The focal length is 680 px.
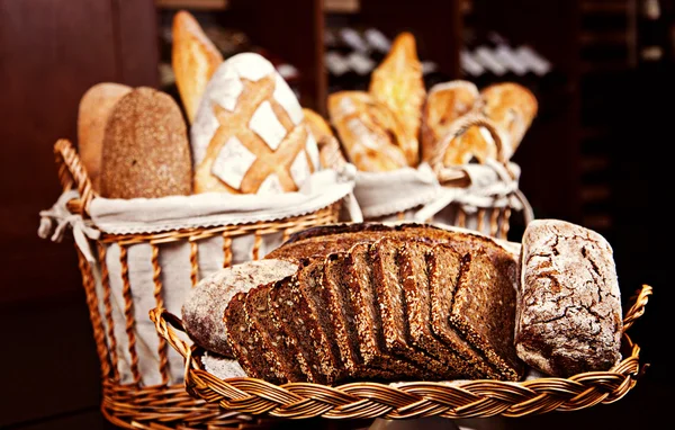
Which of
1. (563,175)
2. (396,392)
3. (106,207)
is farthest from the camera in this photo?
(563,175)

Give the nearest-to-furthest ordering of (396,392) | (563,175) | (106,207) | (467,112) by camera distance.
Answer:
(396,392), (106,207), (467,112), (563,175)

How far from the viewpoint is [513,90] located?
5.74 ft

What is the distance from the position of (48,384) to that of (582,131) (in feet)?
12.8

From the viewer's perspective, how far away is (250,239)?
1.01 meters

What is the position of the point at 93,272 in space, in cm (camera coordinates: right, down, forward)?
(-38, 9, 107)

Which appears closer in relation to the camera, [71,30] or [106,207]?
[106,207]

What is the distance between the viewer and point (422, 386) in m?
0.65

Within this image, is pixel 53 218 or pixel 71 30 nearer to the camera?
pixel 53 218

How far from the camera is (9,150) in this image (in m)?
1.60

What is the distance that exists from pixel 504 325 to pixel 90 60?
4.32ft

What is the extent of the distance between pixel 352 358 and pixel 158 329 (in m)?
0.22

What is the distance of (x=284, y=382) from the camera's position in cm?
71

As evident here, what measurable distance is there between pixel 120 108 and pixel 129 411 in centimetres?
47

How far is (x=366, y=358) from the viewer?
69 centimetres

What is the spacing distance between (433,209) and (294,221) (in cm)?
27

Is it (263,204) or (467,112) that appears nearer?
(263,204)

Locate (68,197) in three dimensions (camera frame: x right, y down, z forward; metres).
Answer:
(-0.44, -0.03, 1.11)

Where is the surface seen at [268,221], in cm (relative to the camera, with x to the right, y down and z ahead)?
(-10, 1, 100)

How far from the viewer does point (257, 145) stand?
112 cm

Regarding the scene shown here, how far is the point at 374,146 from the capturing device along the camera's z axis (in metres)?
1.41

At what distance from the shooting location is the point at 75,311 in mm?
1524

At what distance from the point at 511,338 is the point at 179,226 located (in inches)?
18.9
